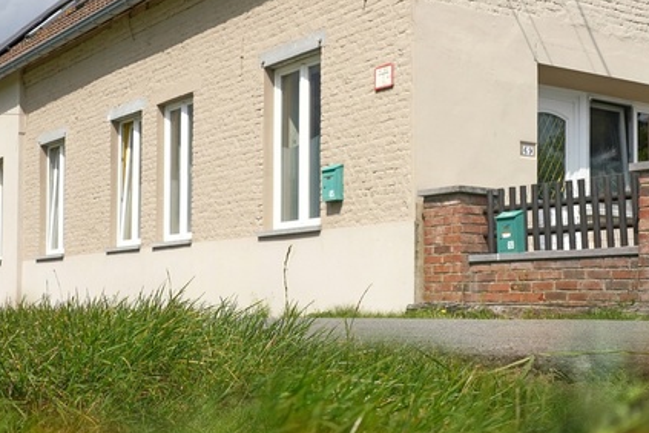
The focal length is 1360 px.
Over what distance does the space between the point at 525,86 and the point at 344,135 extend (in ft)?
5.63

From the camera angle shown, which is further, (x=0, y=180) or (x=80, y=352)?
(x=0, y=180)

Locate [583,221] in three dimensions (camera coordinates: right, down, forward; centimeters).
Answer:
(199, 4, 1051)

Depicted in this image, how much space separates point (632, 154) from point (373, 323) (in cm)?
644

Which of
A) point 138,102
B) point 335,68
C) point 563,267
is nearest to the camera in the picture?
point 563,267

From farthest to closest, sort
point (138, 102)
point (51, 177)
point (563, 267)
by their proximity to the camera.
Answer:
1. point (51, 177)
2. point (138, 102)
3. point (563, 267)

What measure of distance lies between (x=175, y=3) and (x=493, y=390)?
11358 mm

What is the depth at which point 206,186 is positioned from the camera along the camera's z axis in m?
14.7

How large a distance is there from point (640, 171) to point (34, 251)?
11.7 m

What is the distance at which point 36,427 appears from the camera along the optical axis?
13.6 ft

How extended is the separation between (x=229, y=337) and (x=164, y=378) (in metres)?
0.68

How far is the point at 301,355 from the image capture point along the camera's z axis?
578cm

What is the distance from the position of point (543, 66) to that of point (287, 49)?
254 cm

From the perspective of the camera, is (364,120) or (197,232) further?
(197,232)

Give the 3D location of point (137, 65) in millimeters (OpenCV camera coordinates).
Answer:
(-2292, -1848, 16576)

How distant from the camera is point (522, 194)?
11038 millimetres

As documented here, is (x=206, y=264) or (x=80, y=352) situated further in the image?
(x=206, y=264)

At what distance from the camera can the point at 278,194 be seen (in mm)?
13741

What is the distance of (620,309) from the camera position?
397 inches

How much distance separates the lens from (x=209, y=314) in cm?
647

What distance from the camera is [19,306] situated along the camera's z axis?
7013mm

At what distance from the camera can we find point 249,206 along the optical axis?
1396 cm

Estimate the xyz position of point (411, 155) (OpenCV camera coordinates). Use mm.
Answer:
(743, -517, 11575)
